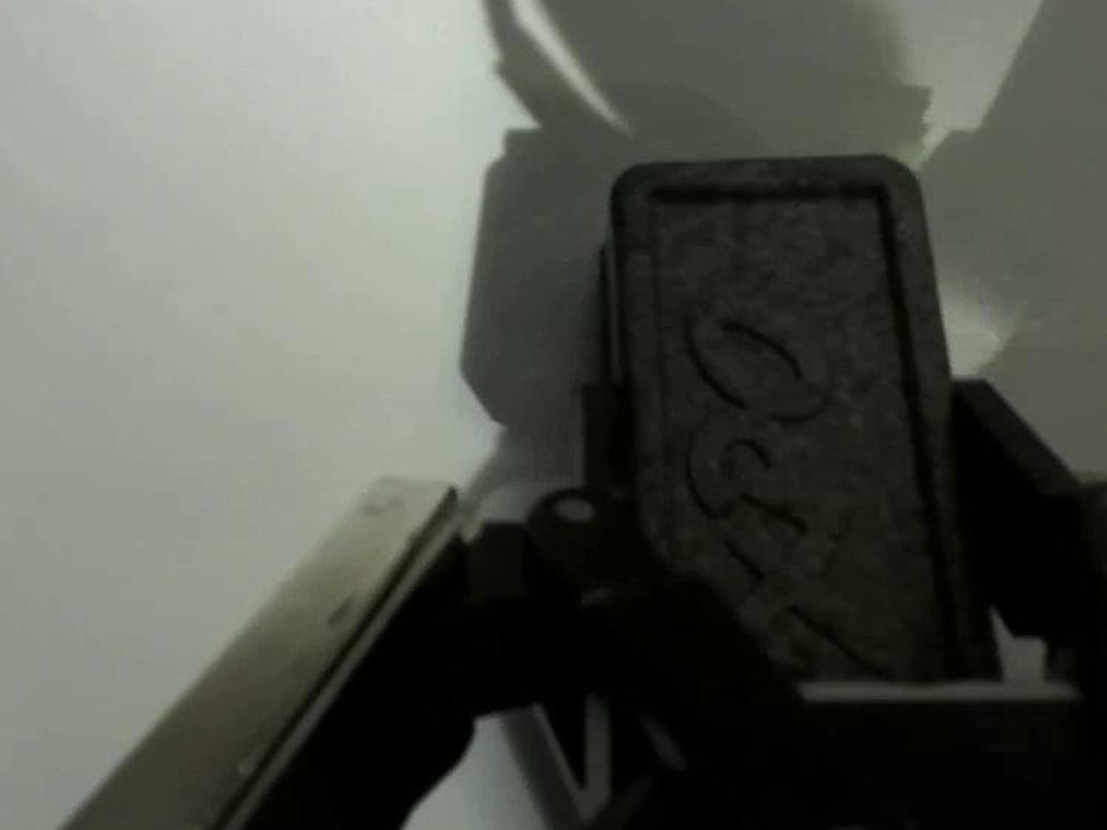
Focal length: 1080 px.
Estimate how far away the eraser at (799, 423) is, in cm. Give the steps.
Actual span: about 4.7 cm
Opposite edges: (605, 456), (949, 398)
Span in pixels = sqrt((949 - 605)^2 + (456 - 398)^2) = 349 px
Distance from the camera = focal length * actual span / span in pixels = 1080 * 4.7 / 349 = 14.5 cm
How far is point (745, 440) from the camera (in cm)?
14.4
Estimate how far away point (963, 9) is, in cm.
20.6
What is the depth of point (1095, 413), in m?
0.18
